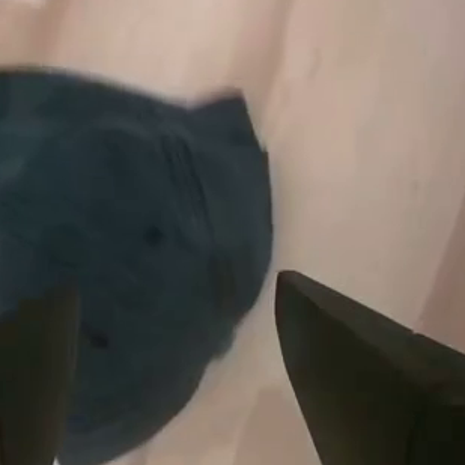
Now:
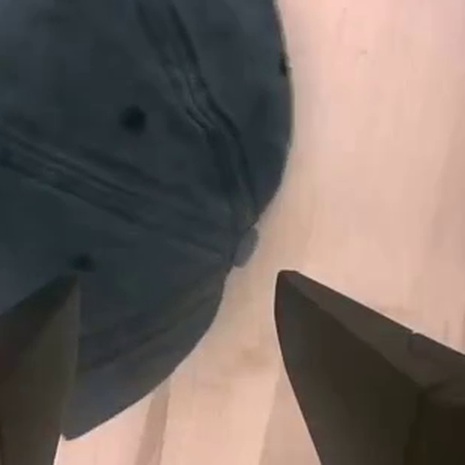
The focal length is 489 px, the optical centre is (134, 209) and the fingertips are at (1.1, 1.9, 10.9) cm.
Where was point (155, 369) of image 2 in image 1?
[142, 431]
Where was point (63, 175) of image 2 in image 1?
[97, 272]
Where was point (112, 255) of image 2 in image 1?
[125, 336]
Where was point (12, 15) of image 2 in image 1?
[78, 152]
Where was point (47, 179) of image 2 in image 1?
[85, 273]
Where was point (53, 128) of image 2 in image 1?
[93, 234]
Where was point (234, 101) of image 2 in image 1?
[229, 240]
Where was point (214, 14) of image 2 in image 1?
[223, 179]
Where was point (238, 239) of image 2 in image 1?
[219, 338]
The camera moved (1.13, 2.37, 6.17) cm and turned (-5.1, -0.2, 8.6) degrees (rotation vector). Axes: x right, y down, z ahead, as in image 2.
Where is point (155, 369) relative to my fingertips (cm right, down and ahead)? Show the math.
Same point in image 1: (142, 431)
Lens distortion: small
Corrected for the turn = (142, 431) rotated by (5.1, 0.2, -8.6) degrees = (172, 377)
Shift in x = 172 - 155 = 17 px
Pixels from centre = 172 - 134 = 38 px
Depth = (focal length · move right - pixels from centre · move ahead) / shift = (489 · 1.13 - 38 · 6.17) / 17 = (552.57 - 234.46) / 17 = 318.11 / 17 = 18.7 cm
Right of the camera = (x - centre x) · depth / focal length = (155 - 134) · 18.7 / 489 = 0.8 cm
Down from the camera = (y - centre y) · depth / focal length = (369 - 209) · 18.7 / 489 = 6.1 cm
Offset = (right, down, depth) - fingertips = (0.8, 6.1, 18.7) - (1.1, 1.9, 10.9) = (-0.3, 4.2, 7.8) cm
If I closed now, would that point be between the fingertips? no
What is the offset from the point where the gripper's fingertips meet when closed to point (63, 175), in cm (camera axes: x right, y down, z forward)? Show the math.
Same point in image 1: (97, 272)
Lens distortion: small
Corrected for the turn = (97, 272) rotated by (5.1, 0.2, -8.6) degrees = (106, 233)
Shift in y = 233 - 175 = 58 px
Pixels from centre = 233 - 209 = 24 px
Depth = (focal length · move down - pixels from centre · move ahead) / shift = (489 · 2.37 - 24 · 6.17) / 58 = (1158.93 - 148.08) / 58 = 1010.85 / 58 = 17.4 cm
Right of the camera = (x - centre x) · depth / focal length = (63 - 134) · 17.4 / 489 = -2.5 cm
Down from the camera = (y - centre y) · depth / focal length = (175 - 209) · 17.4 / 489 = -1.2 cm
Offset = (right, down, depth) - fingertips = (-2.5, -1.2, 17.4) - (1.1, 1.9, 10.9) = (-3.6, -3.1, 6.5) cm
If I closed now, would that point be between the fingertips? no
